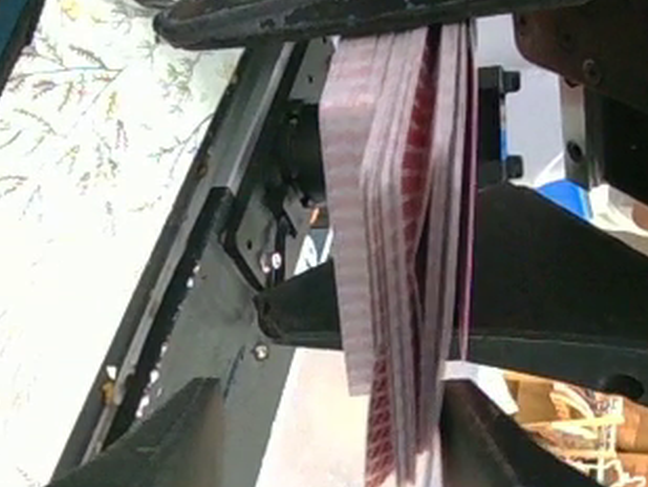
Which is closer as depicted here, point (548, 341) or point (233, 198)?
point (548, 341)

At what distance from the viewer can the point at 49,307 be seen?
389 mm

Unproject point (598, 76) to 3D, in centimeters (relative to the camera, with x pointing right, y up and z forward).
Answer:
(5.7, 3.4, 18.6)

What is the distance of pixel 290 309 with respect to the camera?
7.80 inches

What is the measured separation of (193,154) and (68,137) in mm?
103

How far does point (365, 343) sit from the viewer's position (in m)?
0.131

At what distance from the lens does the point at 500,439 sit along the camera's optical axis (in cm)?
10.9

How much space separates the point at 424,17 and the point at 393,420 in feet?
0.210

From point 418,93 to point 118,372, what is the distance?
0.322 metres

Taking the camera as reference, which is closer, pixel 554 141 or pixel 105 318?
pixel 105 318

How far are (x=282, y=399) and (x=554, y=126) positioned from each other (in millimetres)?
233

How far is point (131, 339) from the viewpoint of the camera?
0.439 meters

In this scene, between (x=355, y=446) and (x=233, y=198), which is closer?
(x=233, y=198)

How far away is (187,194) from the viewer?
48.9 centimetres

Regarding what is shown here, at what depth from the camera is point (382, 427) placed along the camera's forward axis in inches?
5.41

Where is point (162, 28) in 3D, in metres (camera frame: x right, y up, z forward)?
(-0.028, 0.038, 0.162)

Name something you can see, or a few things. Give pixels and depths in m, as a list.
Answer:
- playing cards [409,244]: 0.135 m

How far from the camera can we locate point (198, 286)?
0.487 m
